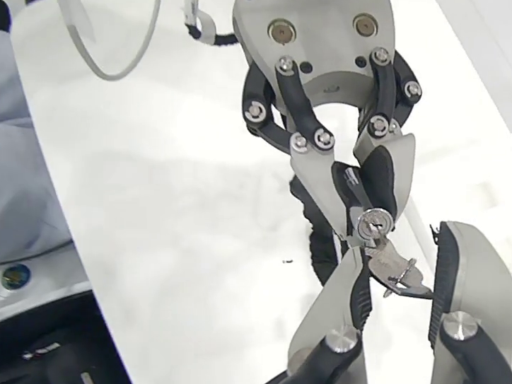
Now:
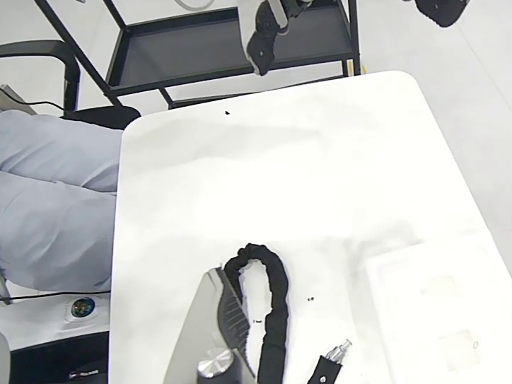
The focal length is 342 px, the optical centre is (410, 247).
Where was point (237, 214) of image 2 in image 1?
[218, 134]
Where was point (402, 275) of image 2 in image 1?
[441, 189]
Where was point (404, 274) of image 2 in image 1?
[444, 188]
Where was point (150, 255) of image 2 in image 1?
[116, 201]
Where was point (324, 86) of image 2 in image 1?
out of view
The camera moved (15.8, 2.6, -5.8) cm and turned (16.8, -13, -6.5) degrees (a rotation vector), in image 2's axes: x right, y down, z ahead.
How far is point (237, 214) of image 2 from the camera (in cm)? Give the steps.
In image 1: (218, 134)
Lens distortion: small
Corrected for the turn = (218, 134) rotated by (-16.8, 13, 6.5) degrees = (324, 229)
Disparity in x = 324 - 237 = 87 px
Pixels from centre = 324 - 410 = -86 px
Depth = (focal length · move right - pixels from centre · move ahead) / disparity = (342 · 15.8 - (-86) · (-5.8)) / 87 = (5403.6 - 498.8) / 87 = 4904.8 / 87 = 56.4 cm
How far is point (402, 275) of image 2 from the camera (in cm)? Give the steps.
In image 1: (441, 189)
Lens distortion: small
Corrected for the turn = (441, 189) rotated by (-16.8, 13, 6.5) degrees = (523, 299)
Disparity in x = 523 - 402 = 121 px
Pixels from centre = 523 - 410 = 113 px
Depth = (focal length · move right - pixels from centre · move ahead) / disparity = (342 · 15.8 - 113 · (-5.8)) / 121 = (5403.6 - (-655.4)) / 121 = 6059 / 121 = 50.1 cm
